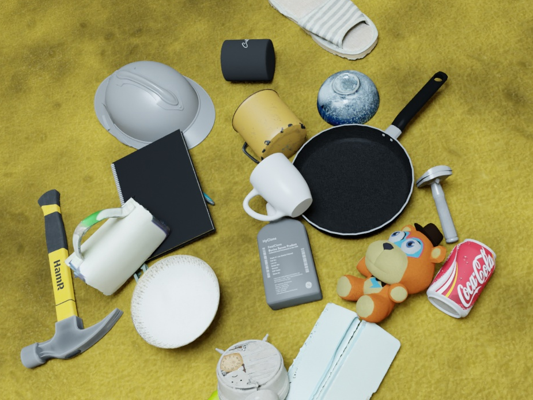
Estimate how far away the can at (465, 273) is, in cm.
77.1
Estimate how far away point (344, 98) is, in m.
0.919
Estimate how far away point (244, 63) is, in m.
0.986
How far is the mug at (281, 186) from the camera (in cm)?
84.2
